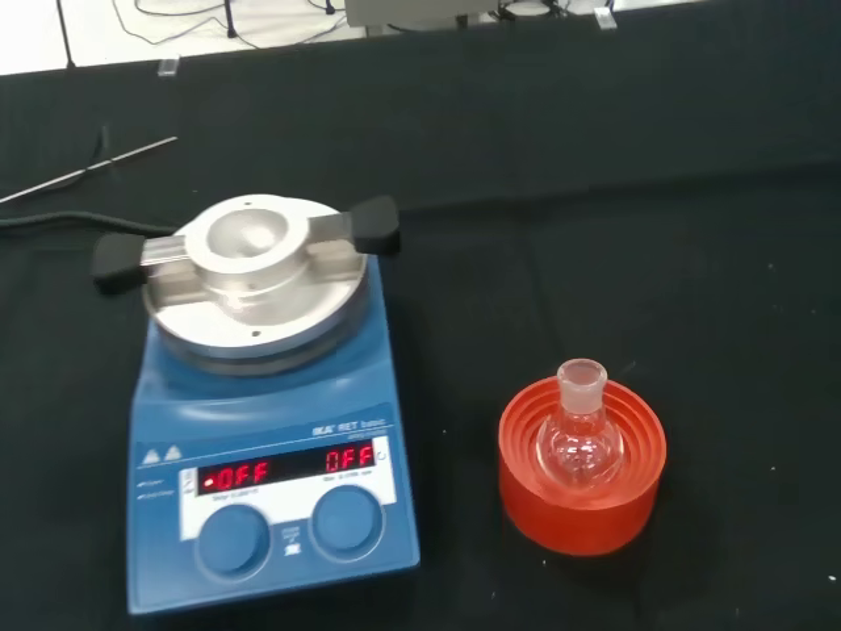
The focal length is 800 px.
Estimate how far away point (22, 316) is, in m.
0.635
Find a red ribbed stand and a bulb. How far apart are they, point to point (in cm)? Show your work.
Red ribbed stand: pixel (591, 522), depth ≈ 43.8 cm
Bulb: pixel (580, 443), depth ≈ 45.3 cm
Difference across the image ≈ 4.0 cm
Depth difference = 45.3 - 43.8 = 1.5 cm
Straight-line distance = sqrt(difference across the image^2 + depth difference^2) = sqrt(4.0^2 + 1.5^2) = 4.3 cm
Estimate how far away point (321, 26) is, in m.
2.635
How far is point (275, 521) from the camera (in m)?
0.447
